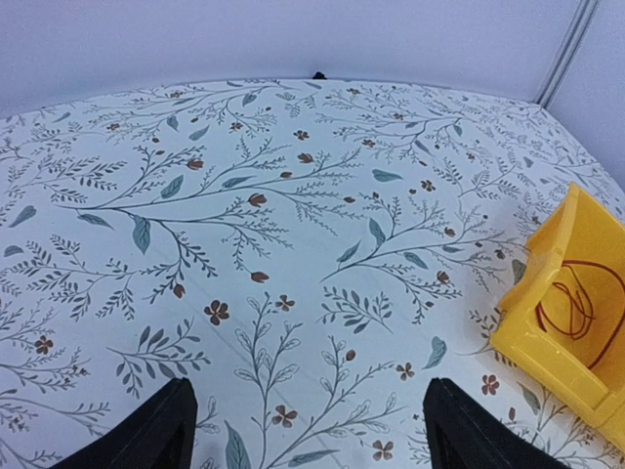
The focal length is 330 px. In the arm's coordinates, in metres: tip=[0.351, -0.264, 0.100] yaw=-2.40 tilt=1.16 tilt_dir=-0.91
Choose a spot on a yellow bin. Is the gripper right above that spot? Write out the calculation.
Yellow bin: pixel (561, 331)
Where the gripper would land: (282, 429)
Gap right in the image ≈ 0.236 m
Gap up in the image ≈ 0.056 m
Image right, in the arm's axes = (cos(yaw), sin(yaw)) = (cos(-2.40), sin(-2.40)) = (-0.737, -0.675)
Image up, in the arm's axes = (-sin(yaw), cos(yaw)) = (0.675, -0.737)
Move = gap right × image right + gap up × image up = 0.236 × (-0.737, -0.675) + 0.056 × (0.675, -0.737) = (-0.136, -0.201) m
New position = tip + move = (0.351, -0.264) + (-0.136, -0.201) = (0.215, -0.465) m
Distance to move = √((-0.136)² + (-0.201)²) = 0.243 m
Lined up (within 0.02 m)? 0.243 ≥ 0.02, so no
